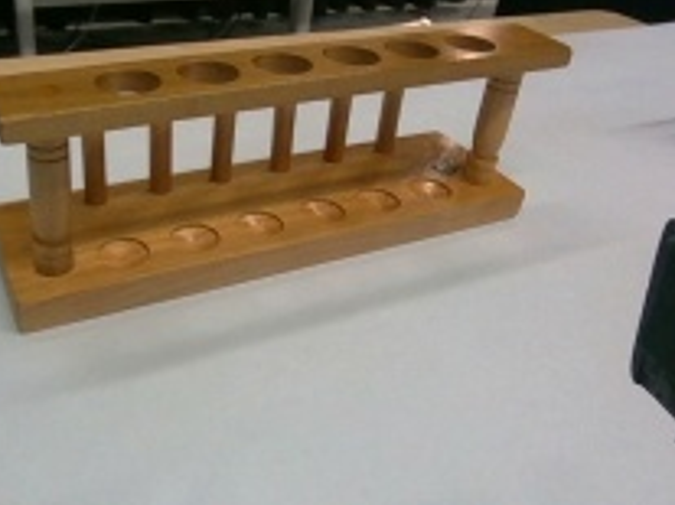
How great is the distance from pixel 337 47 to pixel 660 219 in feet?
0.658

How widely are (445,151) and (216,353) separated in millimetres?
183

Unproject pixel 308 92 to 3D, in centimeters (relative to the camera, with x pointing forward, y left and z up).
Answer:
(25.3, 1.1, 5.7)

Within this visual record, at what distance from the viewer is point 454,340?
281 mm

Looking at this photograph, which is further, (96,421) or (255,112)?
(255,112)

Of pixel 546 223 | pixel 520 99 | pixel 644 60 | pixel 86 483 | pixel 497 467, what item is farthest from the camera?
pixel 644 60

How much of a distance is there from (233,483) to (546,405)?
115mm

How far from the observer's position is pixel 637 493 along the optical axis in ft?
0.781

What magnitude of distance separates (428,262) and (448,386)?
74 mm

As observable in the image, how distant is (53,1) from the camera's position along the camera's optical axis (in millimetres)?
1625

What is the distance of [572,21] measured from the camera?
73.5 cm

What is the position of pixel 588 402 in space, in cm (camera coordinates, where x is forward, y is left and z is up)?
(26.7, -8.6, -5.2)

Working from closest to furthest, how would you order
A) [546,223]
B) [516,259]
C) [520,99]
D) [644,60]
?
1. [516,259]
2. [546,223]
3. [520,99]
4. [644,60]

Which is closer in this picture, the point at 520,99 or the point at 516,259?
the point at 516,259

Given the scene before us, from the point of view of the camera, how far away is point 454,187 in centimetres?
34.8

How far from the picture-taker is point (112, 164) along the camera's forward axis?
0.347 m

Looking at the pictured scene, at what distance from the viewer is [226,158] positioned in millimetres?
314

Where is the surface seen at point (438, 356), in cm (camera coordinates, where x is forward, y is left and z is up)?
(27.3, -3.6, -3.8)

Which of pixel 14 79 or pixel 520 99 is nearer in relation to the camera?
pixel 14 79

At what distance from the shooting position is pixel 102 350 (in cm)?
24.4

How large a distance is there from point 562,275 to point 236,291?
14.6 centimetres

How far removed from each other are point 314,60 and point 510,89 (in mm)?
103

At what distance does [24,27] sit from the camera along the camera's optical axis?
5.099 ft
